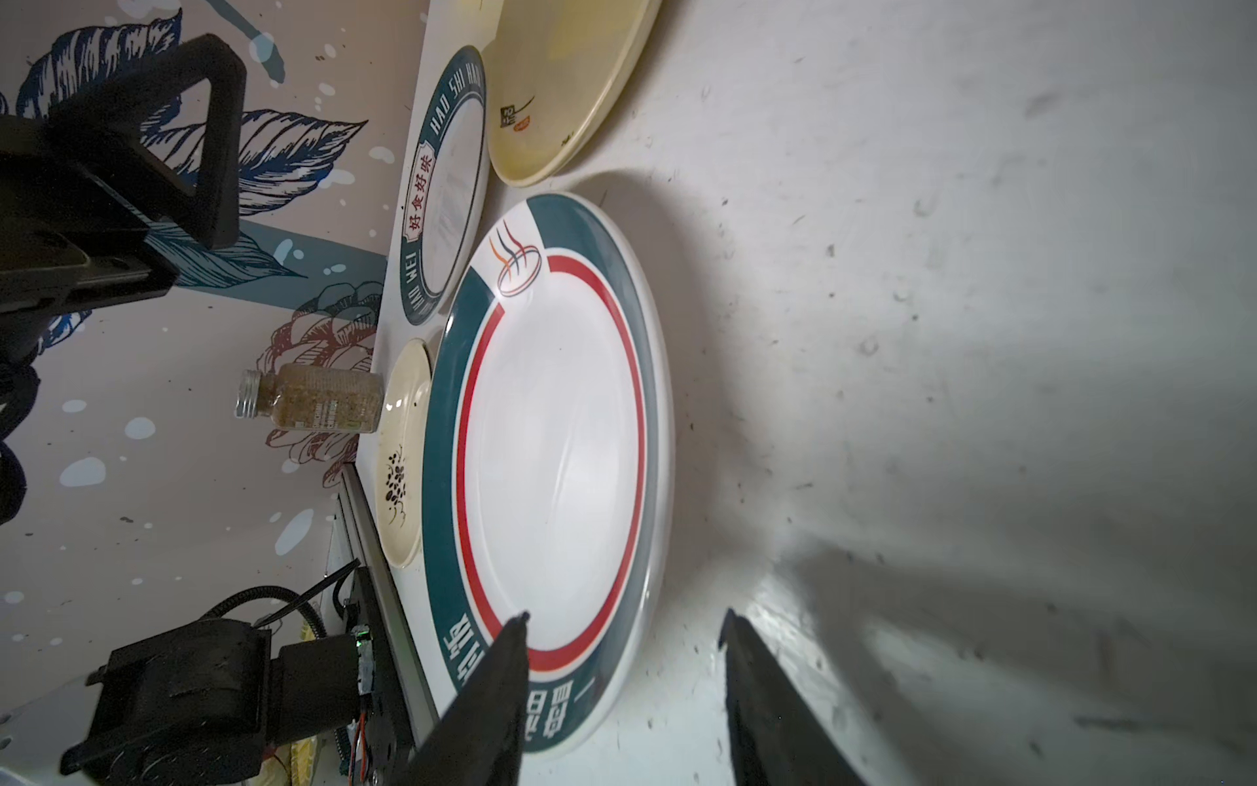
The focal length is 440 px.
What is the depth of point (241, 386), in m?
0.400
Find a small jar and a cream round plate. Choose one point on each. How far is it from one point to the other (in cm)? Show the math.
Small jar: pixel (308, 397), depth ≈ 42.2 cm
Cream round plate: pixel (403, 421), depth ≈ 36.4 cm
Offset across the image ≈ 12.3 cm
Depth offset = 42.2 − 36.4 = 5.8 cm
Distance = √(offset across the image² + depth offset²) = √(12.3² + 5.8²) = 13.6 cm
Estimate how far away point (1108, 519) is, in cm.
6.7
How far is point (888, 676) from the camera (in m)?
0.088
